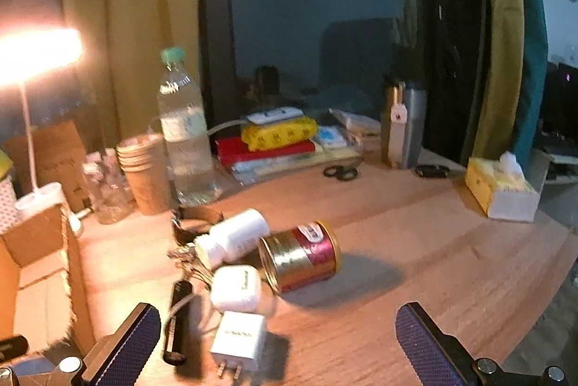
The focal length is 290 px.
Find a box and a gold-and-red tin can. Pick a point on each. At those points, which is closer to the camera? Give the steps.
Box: at (35, 270), depth ≈ 29.4 cm
Gold-and-red tin can: at (300, 258), depth ≈ 23.2 cm
Comparison: 23.2 < 29.4
Closer to the camera: gold-and-red tin can
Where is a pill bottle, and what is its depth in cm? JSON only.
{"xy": [233, 236], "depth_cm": 28.9}
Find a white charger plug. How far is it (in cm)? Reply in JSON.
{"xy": [237, 344], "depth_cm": 19.4}
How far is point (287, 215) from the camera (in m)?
0.385
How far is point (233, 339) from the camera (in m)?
0.198
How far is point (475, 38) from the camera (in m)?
0.706
